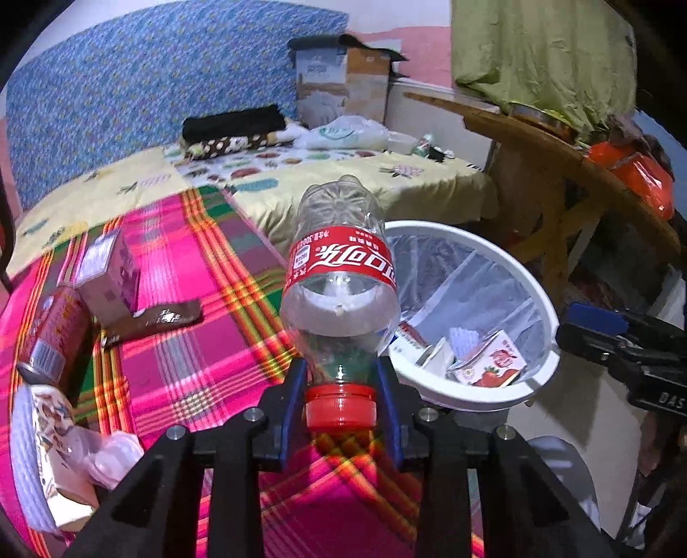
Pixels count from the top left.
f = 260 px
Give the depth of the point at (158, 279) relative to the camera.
20.5 centimetres
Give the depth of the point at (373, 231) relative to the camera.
13.4 centimetres
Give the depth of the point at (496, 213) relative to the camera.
95.7 centimetres
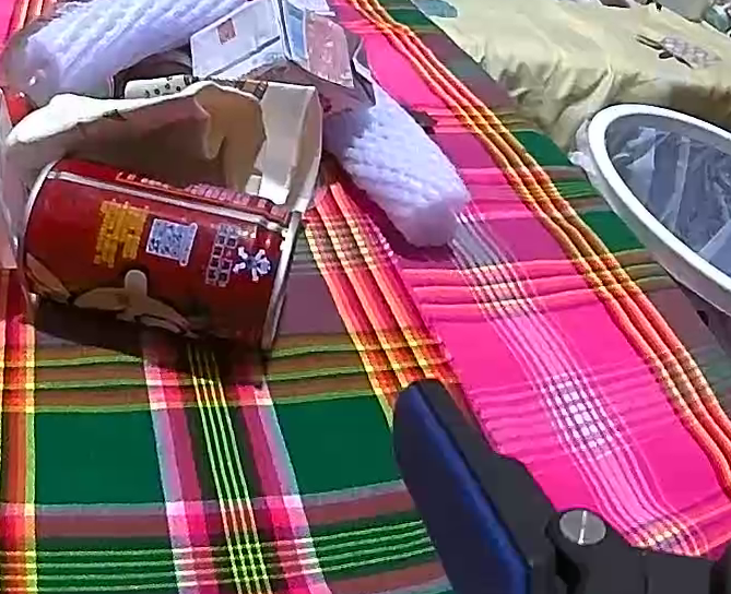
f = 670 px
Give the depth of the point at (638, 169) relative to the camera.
50.5 centimetres
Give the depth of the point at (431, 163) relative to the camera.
28.7 centimetres
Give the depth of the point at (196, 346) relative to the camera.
22.4 centimetres
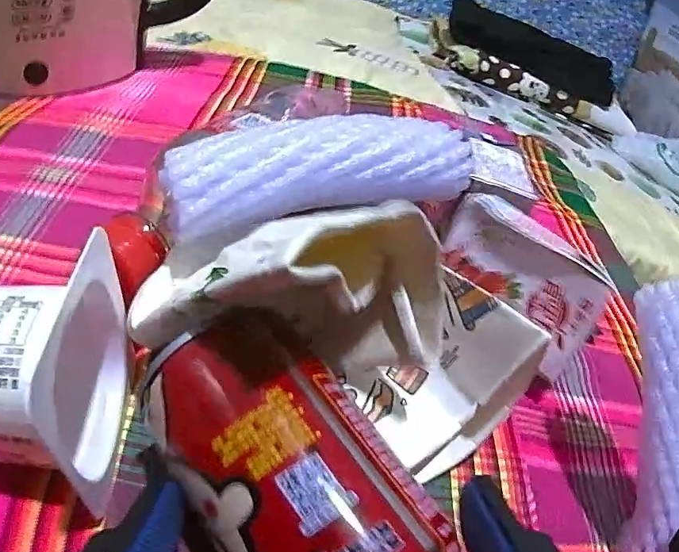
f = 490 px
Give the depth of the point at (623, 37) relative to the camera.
122.9 centimetres
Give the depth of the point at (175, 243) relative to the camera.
13.6 centimetres
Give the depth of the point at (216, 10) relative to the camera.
88.9 centimetres
